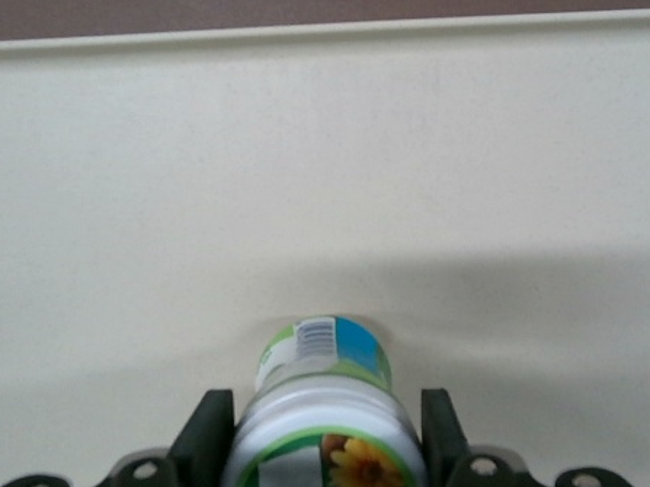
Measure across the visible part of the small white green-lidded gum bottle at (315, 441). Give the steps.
Physical size ≈ 4.5 cm
Opposite edges: (234, 441), (418, 441)
Size in the image = 418 - 234 = 184 px
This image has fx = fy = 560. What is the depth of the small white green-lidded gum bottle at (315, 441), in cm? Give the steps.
Distance from the camera = focal length * physical size / size in the image = 560 * 4.5 / 184 = 13.7 cm
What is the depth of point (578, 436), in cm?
23.6
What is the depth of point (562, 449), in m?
0.237
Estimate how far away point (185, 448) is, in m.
0.115
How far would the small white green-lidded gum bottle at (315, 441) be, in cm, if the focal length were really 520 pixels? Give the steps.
Distance from the camera = focal length * physical size / size in the image = 520 * 4.5 / 184 = 12.7 cm
